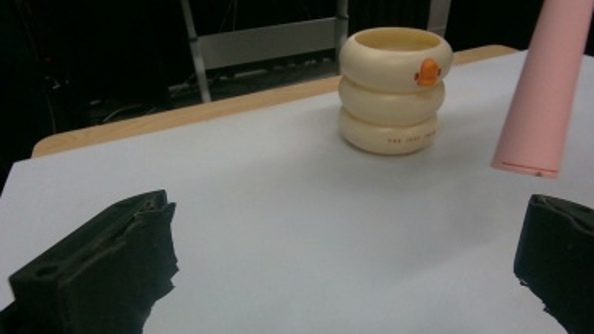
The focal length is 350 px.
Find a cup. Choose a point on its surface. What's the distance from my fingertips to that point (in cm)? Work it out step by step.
Where the fingertips would meet: at (341, 216), depth ≈ 11.4 cm
Cup: at (395, 58), depth ≈ 28.7 cm
Ahead = object depth - fingertip depth = 28.7 - 11.4 = 17.3 cm
Right of the fingertips ≈ 6.0 cm
Down from the fingertips ≈ -11.8 cm
Total distance = sqrt(ahead^2 + right^2 + down^2) = sqrt(17.3^2 + 6.0^2 + (-11.8)^2) = 21.8 cm
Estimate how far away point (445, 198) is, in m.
0.293
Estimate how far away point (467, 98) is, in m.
0.446
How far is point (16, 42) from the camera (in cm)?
107.8
